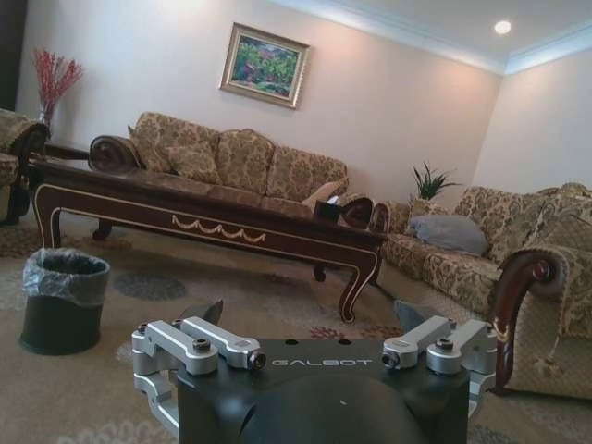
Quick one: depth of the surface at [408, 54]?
382.9 cm.

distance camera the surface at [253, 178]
347.2 cm.

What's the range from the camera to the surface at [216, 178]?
330.4 cm.

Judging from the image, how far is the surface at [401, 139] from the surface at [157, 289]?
311.2 cm.

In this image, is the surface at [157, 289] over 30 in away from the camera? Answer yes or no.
Yes.

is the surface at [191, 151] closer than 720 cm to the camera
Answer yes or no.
Yes.

